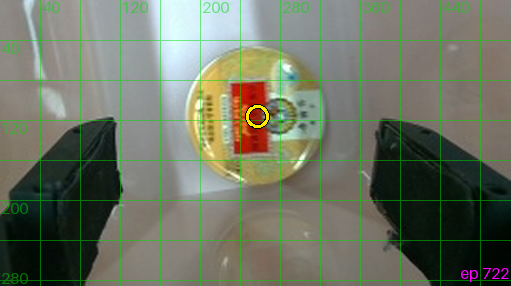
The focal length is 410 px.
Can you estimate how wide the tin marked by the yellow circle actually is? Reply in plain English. The estimated width of the tin marked by the yellow circle is 6.9 cm.
